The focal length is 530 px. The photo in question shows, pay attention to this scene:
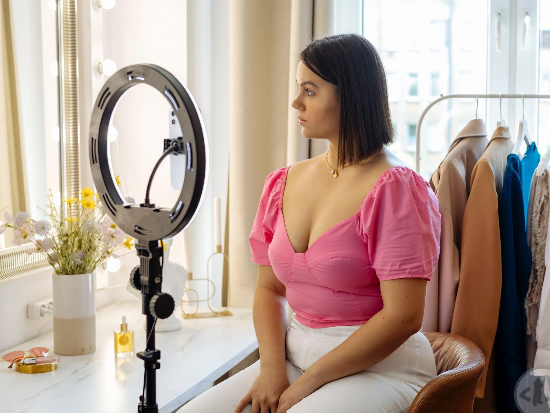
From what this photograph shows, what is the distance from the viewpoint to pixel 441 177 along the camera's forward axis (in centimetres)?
149

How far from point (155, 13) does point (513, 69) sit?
4.43 ft

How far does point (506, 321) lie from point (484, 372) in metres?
0.15

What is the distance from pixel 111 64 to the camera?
1892 millimetres

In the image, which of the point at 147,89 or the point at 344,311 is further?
the point at 147,89

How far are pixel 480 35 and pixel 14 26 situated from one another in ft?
5.22

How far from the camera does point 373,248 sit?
109cm

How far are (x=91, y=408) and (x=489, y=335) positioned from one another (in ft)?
3.32

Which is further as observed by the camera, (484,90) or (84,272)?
(484,90)

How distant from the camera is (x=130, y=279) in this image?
670 mm

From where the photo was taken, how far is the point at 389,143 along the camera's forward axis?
1231 millimetres

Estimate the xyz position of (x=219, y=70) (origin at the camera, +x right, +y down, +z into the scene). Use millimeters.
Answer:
(-221, -540, 2109)

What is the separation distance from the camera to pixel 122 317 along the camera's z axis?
1.58 metres

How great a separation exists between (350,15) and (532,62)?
0.69 meters

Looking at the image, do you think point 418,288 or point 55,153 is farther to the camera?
point 55,153

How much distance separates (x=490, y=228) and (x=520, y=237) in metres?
0.12

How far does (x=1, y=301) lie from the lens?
1507 millimetres

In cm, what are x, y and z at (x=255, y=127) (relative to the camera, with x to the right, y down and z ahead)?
(-7, -28, 191)

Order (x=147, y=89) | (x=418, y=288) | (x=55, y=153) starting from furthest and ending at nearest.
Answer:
1. (x=147, y=89)
2. (x=55, y=153)
3. (x=418, y=288)

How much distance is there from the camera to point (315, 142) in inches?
72.9

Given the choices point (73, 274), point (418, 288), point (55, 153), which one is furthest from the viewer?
point (55, 153)

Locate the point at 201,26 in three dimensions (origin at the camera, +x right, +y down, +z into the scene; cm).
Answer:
(-28, -68, 202)

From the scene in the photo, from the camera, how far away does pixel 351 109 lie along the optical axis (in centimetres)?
117
